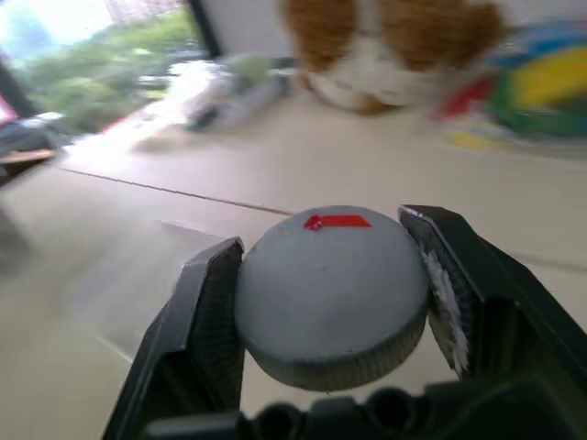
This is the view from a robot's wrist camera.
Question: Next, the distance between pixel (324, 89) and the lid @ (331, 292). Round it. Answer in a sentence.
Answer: The segment joining pixel (324, 89) and the lid @ (331, 292) has a length of 14 inches.

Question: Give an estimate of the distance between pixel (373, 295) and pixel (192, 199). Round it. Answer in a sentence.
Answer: The 3D distance between pixel (373, 295) and pixel (192, 199) comes to 12 inches.

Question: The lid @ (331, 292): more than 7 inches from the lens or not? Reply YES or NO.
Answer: NO.

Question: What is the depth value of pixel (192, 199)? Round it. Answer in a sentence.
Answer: The camera's distance to pixel (192, 199) comes out to 14 inches.

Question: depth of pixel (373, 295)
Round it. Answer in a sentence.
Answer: From the lens, pixel (373, 295) is about 3 inches away.

